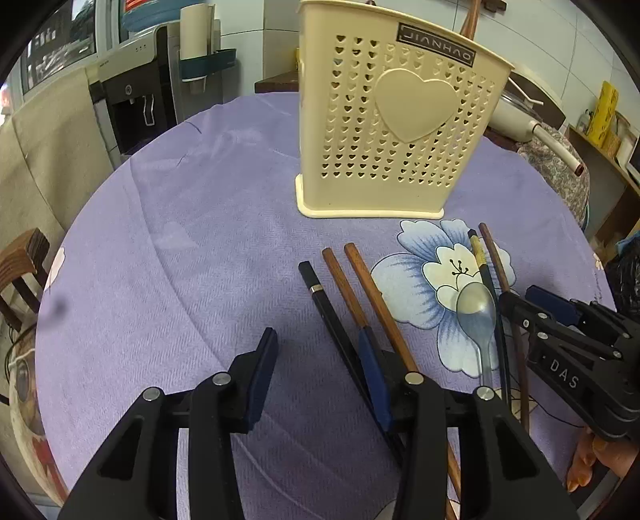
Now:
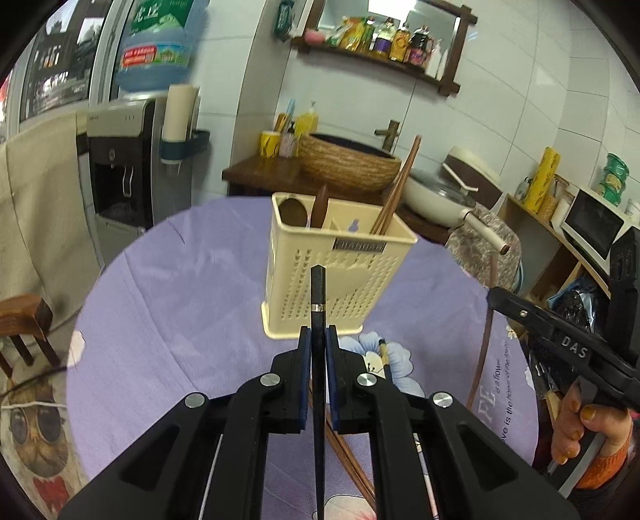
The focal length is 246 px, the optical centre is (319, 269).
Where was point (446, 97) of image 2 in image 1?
[493, 13]
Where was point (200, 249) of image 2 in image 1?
[219, 134]
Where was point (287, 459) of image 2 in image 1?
[319, 428]
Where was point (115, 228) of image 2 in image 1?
hidden
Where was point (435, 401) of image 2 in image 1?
on the gripper
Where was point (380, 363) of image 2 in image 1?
[473, 262]
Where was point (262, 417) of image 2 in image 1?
on the gripper
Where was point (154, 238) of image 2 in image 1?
[166, 137]
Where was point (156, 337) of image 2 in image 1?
[142, 231]
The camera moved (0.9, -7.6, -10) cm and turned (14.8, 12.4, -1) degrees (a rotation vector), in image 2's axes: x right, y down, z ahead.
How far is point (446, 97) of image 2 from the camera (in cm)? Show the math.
Same point in image 1: (493, 13)
Lens distortion: too large to triangulate
Depth by eye ~ 81.4 cm
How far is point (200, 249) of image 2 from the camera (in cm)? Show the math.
Same point in image 1: (219, 134)
Lens distortion: too large to triangulate
Depth by eye ~ 36.6 cm
